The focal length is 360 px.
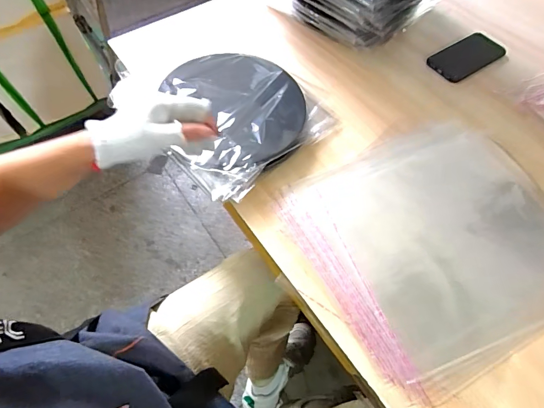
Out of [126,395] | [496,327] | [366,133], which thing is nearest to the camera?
[126,395]

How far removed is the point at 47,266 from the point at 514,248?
144.3cm

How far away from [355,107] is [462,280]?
0.329 m

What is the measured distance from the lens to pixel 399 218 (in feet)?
1.764

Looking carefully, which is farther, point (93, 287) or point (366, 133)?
point (93, 287)

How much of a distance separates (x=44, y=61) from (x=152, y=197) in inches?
23.36

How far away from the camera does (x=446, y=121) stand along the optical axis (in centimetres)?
62.1

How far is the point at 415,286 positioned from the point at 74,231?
132.7 cm

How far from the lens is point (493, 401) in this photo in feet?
1.378

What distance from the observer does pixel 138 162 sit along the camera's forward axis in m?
1.564

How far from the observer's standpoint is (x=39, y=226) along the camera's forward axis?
140.7 cm

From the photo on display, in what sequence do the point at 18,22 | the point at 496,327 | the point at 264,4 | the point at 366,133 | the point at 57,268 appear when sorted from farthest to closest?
the point at 57,268 → the point at 18,22 → the point at 264,4 → the point at 366,133 → the point at 496,327

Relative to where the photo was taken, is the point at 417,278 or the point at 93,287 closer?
the point at 417,278

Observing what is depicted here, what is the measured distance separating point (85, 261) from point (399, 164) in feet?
4.028

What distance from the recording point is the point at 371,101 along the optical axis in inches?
25.35

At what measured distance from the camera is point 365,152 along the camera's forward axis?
1.922ft

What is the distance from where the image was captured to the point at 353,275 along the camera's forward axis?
491 millimetres

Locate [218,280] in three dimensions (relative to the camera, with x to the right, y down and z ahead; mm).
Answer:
(-86, 123, 583)

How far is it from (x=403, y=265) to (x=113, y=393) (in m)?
0.387

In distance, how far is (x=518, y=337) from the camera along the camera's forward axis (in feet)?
1.479

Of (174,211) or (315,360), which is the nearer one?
(315,360)

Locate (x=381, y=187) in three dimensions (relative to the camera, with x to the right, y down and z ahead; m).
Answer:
(0.168, -0.025, 0.557)

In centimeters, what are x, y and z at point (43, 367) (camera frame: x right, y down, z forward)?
(-15.5, 11.1, 24.5)
